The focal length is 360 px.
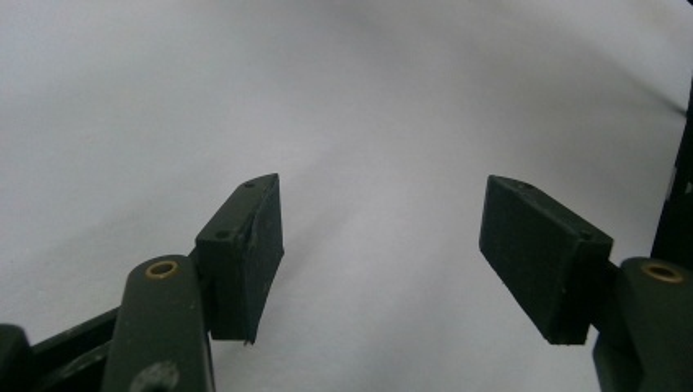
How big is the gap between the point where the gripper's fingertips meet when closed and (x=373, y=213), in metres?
0.06

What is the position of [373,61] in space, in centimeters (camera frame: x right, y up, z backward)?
(1.5, 7.8, -20.4)

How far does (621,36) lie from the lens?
0.32 meters

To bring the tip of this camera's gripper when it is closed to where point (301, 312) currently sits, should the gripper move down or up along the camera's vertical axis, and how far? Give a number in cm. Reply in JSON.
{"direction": "down", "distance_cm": 4.4}

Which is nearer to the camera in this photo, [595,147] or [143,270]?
[143,270]

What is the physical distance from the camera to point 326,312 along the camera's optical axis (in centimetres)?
14.2

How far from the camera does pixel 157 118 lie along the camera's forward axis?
0.491ft

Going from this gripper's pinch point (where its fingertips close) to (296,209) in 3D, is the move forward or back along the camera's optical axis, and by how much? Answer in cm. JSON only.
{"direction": "forward", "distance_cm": 4.3}

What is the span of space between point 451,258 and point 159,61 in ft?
0.54

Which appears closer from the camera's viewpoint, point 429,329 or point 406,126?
point 429,329

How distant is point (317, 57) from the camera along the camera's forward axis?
0.627 feet

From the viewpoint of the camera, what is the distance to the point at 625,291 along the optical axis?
0.06 metres

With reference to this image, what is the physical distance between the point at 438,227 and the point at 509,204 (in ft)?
0.28

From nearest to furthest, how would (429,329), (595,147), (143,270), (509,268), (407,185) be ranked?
(143,270), (509,268), (429,329), (407,185), (595,147)

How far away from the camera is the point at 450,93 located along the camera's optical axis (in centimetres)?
21.6

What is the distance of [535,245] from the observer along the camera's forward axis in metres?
0.08

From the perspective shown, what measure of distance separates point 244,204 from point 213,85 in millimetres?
103

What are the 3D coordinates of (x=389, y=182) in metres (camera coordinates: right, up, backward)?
(0.021, 0.007, -0.176)

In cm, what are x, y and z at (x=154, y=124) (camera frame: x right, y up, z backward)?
(-8.1, 3.0, -14.8)

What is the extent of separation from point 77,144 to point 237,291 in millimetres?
111

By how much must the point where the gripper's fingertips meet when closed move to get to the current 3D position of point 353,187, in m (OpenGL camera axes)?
(-0.006, 0.006, -0.057)

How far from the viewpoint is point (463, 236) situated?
17.9cm

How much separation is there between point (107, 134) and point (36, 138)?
22mm

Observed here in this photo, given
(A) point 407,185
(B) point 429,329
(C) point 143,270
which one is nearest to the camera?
(C) point 143,270

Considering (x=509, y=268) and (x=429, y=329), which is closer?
(x=509, y=268)

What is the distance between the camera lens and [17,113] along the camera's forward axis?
0.434ft

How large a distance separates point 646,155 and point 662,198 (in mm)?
34
